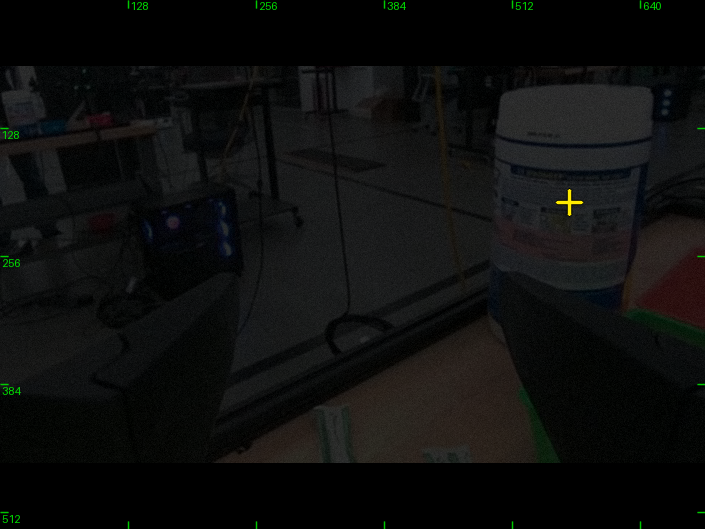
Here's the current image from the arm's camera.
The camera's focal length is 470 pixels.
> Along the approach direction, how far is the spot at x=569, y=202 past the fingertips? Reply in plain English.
7.9in in the pointing direction.
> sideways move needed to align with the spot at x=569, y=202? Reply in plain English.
6.1in to the right, roughly.
